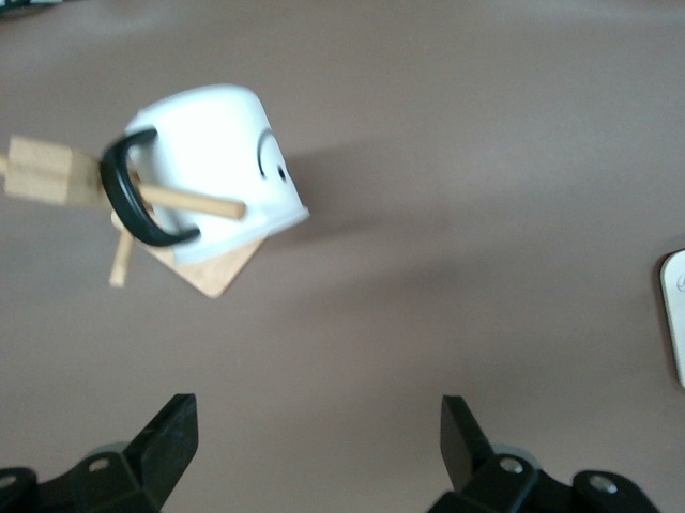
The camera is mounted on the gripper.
Give me the depth of the cup near (221, 172). I need it in centimetres. Tell me briefly.
Answer:
Roughly 23.1 cm from the viewpoint.
What's the range from the camera to pixel (93, 491), in centimetres? Tell me briefly.
Answer:
9.7 cm, roughly.
Is pixel (200, 151) further away from the camera than pixel (274, 495)?
Answer:
no
Give the depth of pixel (66, 438) relative to the camera. I need it in centimetres. Answer in a sentence.
Answer:
The depth is 52.0 cm.
What's the range from the camera to pixel (576, 97), in centimetres? Tell me briefly.
Answer:
About 56.4 cm from the camera.
What distance is pixel (67, 403) from the camera at, in centimetres? Tell me briefly.
Answer:
Close to 51.7 cm.
From the camera, how far is pixel (432, 53), in centimetres? Answer in a sentence.
Answer:
Pixel (432, 53) sits about 53.7 cm away.
